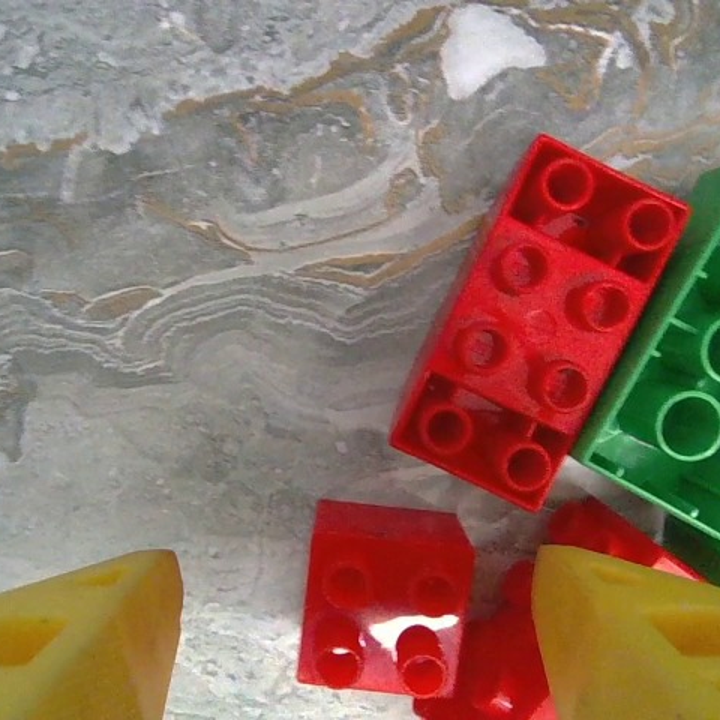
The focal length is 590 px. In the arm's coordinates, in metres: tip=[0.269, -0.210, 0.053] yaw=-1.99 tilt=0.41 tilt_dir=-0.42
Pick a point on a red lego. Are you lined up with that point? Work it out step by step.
Red lego: pixel (390, 569)
Spot straight below the gripper: (354, 541)
Error right in the image: about 0.007 m
Error up in the image: about -0.006 m
Image right, in the arm's axes = (cos(yaw), sin(yaw)) = (cos(-1.99), sin(-1.99)) = (-0.407, -0.913)
Image up, in the arm's axes = (-sin(yaw), cos(yaw)) = (0.913, -0.407)
Move = error right * image right + error up * image up = 0.007 * (-0.407, -0.913) + (-0.006) * (0.913, -0.407) = (-0.008, -0.004) m
New position = tip + move = (0.269, -0.210) + (-0.008, -0.004) = (0.261, -0.214) m
Length of the move = sqrt((-0.008)^2 + (-0.004)^2) = 0.009 m
Lined up (within 0.02 m)? 0.009 < 0.02, so yes
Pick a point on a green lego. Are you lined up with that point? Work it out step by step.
Green lego: pixel (714, 383)
Spot straight below the gripper: (354, 541)
Error right in the image: about 0.070 m
Error up in the image: about 0.029 m
Image right, in the arm's axes = (cos(yaw), sin(yaw)) = (cos(-1.99), sin(-1.99)) = (-0.407, -0.913)
Image up, in the arm's axes = (-sin(yaw), cos(yaw)) = (0.913, -0.407)
Move = error right * image right + error up * image up = 0.070 * (-0.407, -0.913) + 0.029 * (0.913, -0.407) = (-0.002, -0.076) m
New position = tip + move = (0.269, -0.210) + (-0.002, -0.076) = (0.267, -0.286) m
Length of the move = sqrt((-0.002)^2 + (-0.076)^2) = 0.076 m
Lined up (within 0.02 m)? 0.076 >= 0.02, so no
